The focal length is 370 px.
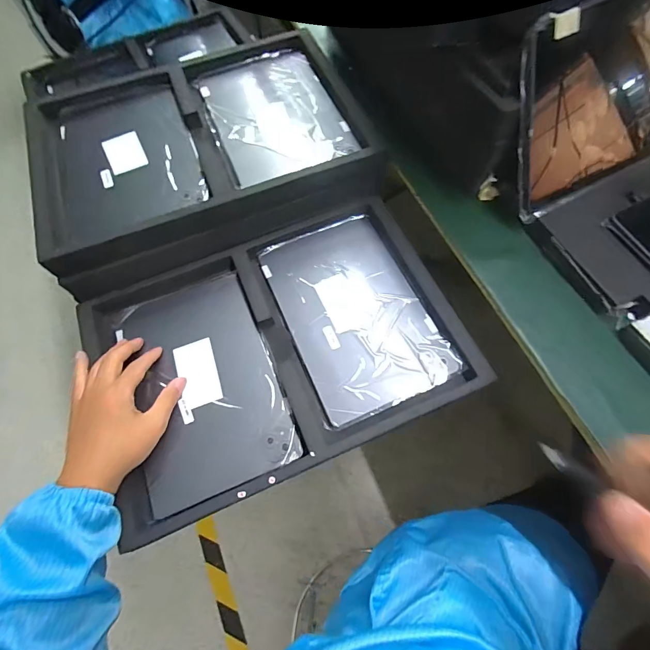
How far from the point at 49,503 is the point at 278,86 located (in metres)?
0.593

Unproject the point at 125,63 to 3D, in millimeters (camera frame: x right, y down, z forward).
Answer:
(-427, -559, 792)

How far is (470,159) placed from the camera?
431 mm

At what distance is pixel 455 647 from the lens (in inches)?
14.77

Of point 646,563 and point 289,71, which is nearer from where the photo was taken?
point 646,563

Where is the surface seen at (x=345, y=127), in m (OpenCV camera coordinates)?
(0.029, -0.272, 0.510)

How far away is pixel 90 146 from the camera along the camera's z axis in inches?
20.13

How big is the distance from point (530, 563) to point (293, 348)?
0.400 m

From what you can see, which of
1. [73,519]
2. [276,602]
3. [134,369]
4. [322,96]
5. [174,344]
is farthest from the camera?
[276,602]

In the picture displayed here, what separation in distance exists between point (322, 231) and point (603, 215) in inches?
13.10

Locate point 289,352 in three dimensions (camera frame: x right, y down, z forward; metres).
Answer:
(-0.044, 0.034, 0.460)

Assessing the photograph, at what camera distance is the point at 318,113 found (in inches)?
20.79

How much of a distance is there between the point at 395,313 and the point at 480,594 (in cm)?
34.3

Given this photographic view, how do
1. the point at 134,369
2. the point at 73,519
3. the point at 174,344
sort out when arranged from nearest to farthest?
the point at 73,519 → the point at 134,369 → the point at 174,344

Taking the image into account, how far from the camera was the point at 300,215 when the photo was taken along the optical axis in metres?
0.524

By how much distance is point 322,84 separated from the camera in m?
0.546

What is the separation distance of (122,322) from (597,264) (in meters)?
0.559

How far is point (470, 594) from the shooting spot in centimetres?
43.0

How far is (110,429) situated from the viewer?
0.376m

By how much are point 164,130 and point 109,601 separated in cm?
56.1

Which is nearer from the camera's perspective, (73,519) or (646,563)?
(646,563)

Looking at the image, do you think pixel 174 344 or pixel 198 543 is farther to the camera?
pixel 198 543

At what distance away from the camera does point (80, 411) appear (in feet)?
1.273
